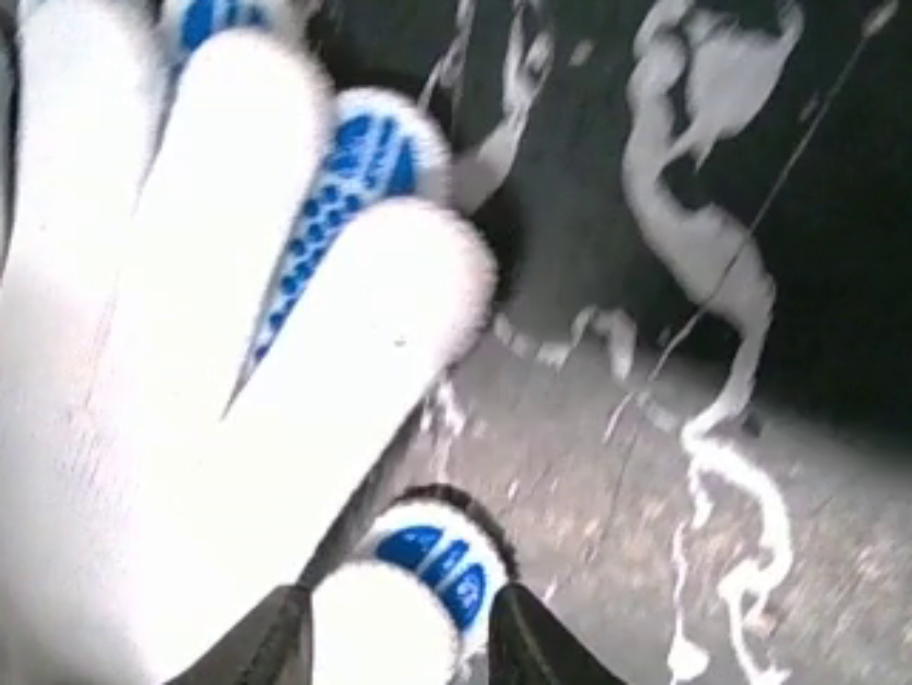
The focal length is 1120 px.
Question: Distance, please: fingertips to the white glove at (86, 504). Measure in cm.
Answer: Around 10.3 cm, I'd say.

